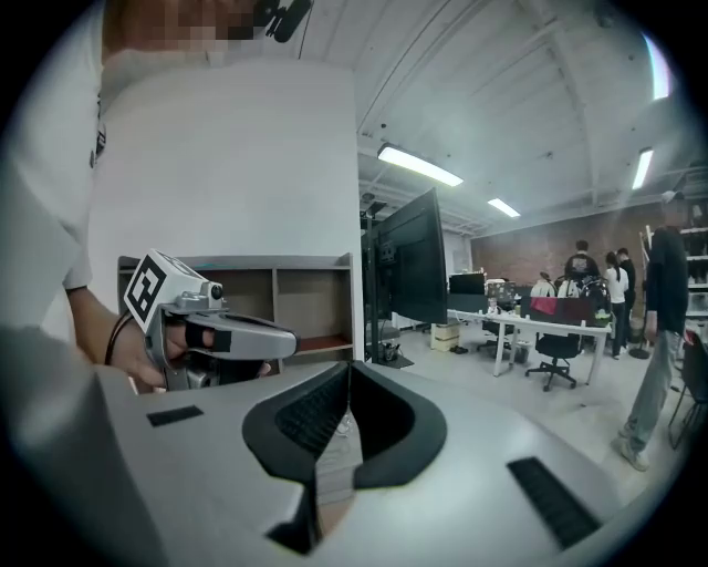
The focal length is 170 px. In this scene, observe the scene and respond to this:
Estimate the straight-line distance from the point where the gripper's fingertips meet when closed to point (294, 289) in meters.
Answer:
0.568

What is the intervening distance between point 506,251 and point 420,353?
12.177 ft

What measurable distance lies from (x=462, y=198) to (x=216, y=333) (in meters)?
4.019

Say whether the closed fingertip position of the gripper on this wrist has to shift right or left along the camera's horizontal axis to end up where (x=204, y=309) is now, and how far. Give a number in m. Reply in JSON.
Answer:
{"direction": "left", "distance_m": 0.164}

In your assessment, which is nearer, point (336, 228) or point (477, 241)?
point (336, 228)

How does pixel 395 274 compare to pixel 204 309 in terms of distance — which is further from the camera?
pixel 395 274

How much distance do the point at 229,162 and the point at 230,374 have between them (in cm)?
84.2

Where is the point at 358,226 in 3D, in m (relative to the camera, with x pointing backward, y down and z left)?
(-0.748, -0.251, -0.015)

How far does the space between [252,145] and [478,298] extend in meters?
2.641

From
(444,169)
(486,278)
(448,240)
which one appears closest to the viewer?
(444,169)

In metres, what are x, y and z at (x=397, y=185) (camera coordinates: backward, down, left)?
(-2.591, -1.634, -0.720)

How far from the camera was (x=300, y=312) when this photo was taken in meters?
0.632

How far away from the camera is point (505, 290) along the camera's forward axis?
5.672 feet

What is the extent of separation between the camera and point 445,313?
2.498 ft

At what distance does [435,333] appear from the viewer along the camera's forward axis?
8.876 feet

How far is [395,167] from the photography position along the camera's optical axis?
218.0 centimetres

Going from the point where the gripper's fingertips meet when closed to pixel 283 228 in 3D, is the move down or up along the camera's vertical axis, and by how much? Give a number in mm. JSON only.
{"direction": "up", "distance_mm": 263}

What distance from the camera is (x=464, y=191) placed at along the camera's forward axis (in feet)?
8.262

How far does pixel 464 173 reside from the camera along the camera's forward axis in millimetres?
2124

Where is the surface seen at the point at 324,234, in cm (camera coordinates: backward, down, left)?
(-68.7, -19.8, 13.2)

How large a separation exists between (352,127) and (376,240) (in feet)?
2.669

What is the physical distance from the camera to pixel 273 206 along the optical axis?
60.9cm

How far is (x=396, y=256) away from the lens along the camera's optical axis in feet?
3.532

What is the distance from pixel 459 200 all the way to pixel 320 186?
3.526 meters

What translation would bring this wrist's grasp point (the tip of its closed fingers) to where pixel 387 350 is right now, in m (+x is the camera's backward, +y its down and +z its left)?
(-1.087, 0.474, -0.249)

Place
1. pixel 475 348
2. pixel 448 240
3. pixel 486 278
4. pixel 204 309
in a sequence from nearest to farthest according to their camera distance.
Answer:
pixel 204 309 → pixel 486 278 → pixel 475 348 → pixel 448 240
